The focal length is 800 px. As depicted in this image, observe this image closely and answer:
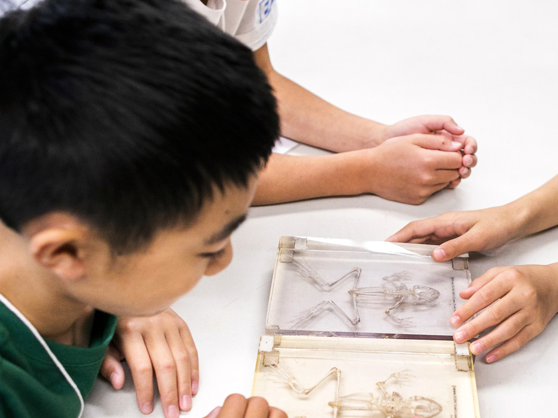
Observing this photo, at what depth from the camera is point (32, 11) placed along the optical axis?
2.43ft

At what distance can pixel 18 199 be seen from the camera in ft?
2.31

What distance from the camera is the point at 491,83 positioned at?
1.40m

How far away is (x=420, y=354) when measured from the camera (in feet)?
2.82

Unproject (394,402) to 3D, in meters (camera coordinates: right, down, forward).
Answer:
(0.12, 0.20, 0.80)

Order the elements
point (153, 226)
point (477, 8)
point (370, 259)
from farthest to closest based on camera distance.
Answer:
1. point (477, 8)
2. point (370, 259)
3. point (153, 226)

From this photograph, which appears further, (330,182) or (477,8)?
(477,8)

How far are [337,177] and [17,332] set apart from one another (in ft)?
1.69

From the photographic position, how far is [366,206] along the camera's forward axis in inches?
44.3

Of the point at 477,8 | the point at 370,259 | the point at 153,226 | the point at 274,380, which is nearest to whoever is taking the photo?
the point at 153,226

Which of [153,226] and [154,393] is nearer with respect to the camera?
[153,226]

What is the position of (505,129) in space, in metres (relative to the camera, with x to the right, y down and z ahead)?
(0.37, -0.13, 1.28)

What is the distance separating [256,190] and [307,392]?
341mm

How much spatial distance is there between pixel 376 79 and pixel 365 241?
48 cm

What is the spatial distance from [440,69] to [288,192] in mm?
478

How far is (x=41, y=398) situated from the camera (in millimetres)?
753

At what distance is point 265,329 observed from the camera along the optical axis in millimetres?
907

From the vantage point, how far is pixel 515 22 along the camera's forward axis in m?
1.59

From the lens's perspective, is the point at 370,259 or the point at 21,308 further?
the point at 370,259

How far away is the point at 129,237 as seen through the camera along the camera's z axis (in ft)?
2.29

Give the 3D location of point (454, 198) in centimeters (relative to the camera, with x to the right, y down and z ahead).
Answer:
(25, -2, 113)

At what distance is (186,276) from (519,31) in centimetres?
108

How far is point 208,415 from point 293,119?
24.5 inches
